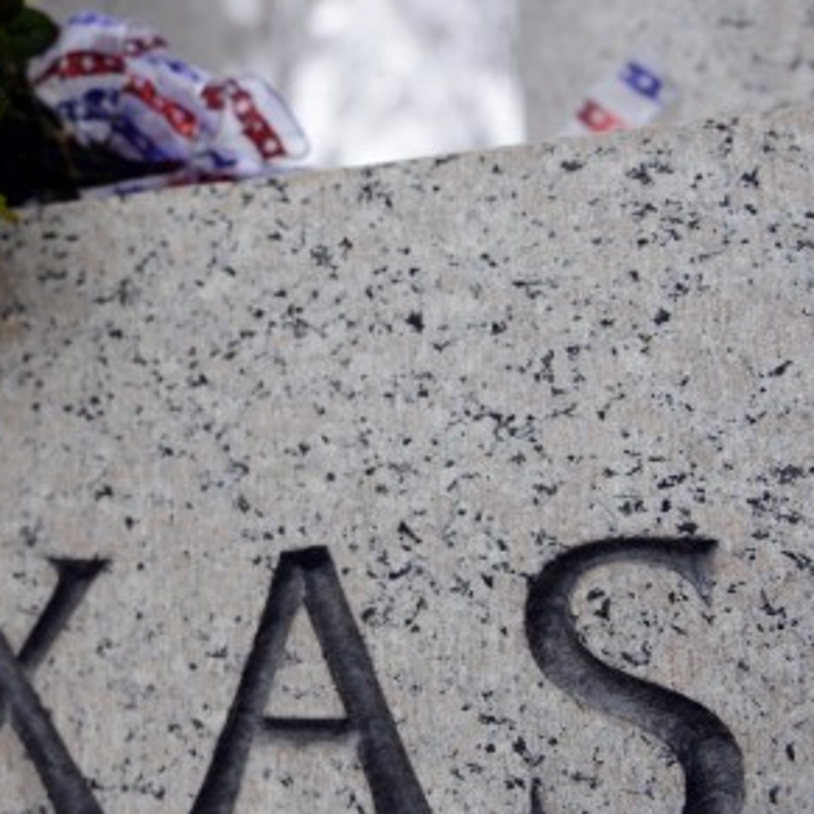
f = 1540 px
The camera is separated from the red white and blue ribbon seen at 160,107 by 72.0 cm.
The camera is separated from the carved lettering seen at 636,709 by 55.9 cm.
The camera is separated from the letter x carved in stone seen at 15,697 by 63.1 cm.
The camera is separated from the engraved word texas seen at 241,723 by 60.1 cm.
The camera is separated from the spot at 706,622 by 55.5 cm.
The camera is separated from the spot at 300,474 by 61.0 cm.
